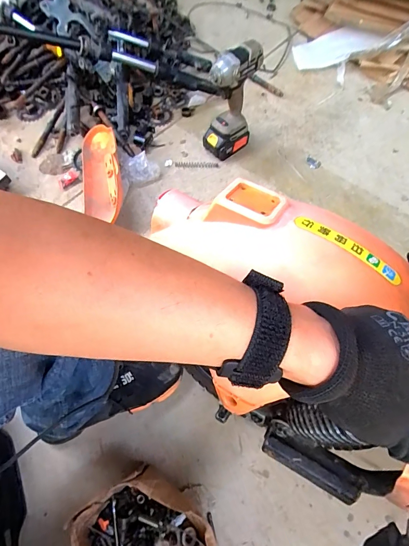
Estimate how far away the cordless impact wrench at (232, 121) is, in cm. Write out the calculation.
Edges: (247, 40), (224, 160)
Physical size across the view ≈ 30.1 cm
Apparent size = sqrt((247 - 224)^2 + (160 - 40)^2) = 122 px
Focal length ≈ 320 px
Depth = focal length * physical size / apparent size = 320 * 30.1 / 122 = 79.0 cm
